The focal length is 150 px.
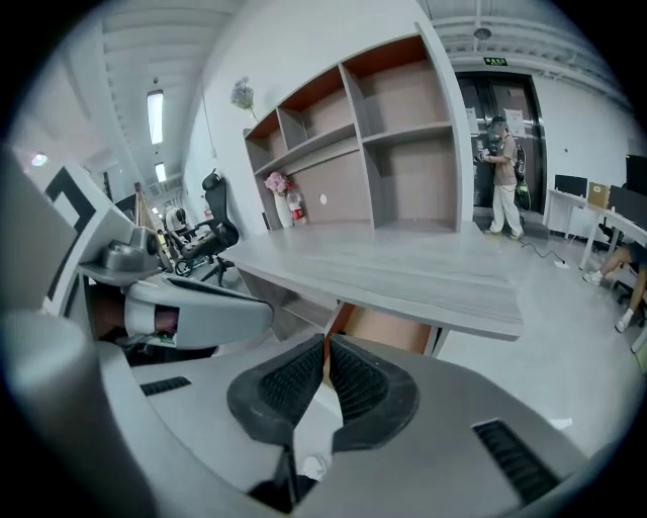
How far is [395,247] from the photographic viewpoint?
332mm

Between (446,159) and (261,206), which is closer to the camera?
(446,159)

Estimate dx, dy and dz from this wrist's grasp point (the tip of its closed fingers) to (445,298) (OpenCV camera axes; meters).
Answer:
(0.164, -0.003, 0.062)

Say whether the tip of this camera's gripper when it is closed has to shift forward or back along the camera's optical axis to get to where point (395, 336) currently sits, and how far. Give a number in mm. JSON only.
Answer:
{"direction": "forward", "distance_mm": 166}

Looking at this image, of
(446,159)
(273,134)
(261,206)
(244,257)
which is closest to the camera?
(446,159)

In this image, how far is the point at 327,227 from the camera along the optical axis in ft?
2.104

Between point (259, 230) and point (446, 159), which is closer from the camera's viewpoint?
point (446, 159)

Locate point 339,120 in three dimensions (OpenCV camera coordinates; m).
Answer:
(0.051, -0.557, 0.481)

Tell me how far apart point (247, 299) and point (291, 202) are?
0.761 m

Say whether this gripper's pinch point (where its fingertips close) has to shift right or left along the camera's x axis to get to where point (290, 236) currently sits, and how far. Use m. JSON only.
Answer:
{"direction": "left", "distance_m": 0.147}

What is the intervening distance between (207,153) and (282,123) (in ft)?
5.478

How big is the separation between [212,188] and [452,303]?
2.066 meters

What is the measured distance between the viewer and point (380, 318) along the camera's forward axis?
1.029 feet

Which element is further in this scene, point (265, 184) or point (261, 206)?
point (261, 206)

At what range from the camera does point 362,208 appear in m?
0.620

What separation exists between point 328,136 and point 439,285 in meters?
0.542

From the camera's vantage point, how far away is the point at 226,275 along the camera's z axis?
63.64 inches

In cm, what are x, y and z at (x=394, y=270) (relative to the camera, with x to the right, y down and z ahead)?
(12.0, 1.7, 25.3)

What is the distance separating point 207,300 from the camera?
0.078 metres

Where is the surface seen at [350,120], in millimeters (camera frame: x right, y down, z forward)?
(71, -415, 357)

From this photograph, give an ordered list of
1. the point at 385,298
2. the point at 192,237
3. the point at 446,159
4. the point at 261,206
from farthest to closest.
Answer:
the point at 192,237
the point at 261,206
the point at 446,159
the point at 385,298

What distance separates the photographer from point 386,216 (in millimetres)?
547

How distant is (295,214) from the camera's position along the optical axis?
80.5 cm

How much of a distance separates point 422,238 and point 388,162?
0.318 meters

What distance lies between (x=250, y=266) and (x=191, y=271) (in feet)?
8.517

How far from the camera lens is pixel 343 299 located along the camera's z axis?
23.0cm

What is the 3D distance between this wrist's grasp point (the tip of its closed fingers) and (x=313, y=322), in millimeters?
710
